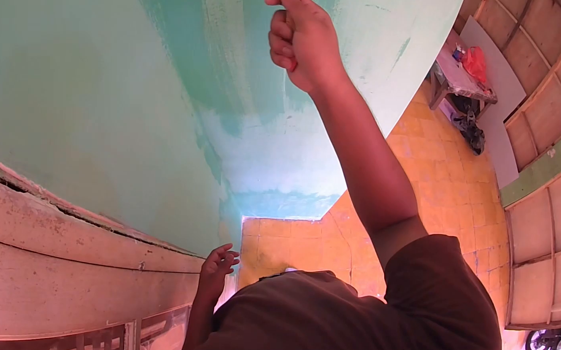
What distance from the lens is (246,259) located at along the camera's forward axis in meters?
1.439

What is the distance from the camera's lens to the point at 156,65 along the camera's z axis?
1.097 feet

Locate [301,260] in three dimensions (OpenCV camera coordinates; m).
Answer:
(0.146, 0.537, 1.477)

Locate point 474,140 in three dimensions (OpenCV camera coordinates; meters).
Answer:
(1.892, -0.298, 1.780)

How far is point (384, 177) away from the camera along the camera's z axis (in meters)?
0.284

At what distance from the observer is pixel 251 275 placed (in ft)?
4.573

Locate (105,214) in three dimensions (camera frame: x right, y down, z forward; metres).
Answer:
(-0.203, 0.049, 0.231)

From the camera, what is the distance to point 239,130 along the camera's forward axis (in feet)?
2.074

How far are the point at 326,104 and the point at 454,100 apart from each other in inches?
116.73

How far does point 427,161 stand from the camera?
1.812 meters

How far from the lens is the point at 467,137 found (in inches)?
71.14

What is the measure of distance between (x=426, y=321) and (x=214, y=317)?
0.428m

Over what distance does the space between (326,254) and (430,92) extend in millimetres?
1801

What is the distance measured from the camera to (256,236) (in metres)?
1.507

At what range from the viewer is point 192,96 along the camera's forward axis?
1.629 ft

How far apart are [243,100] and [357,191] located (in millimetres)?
328
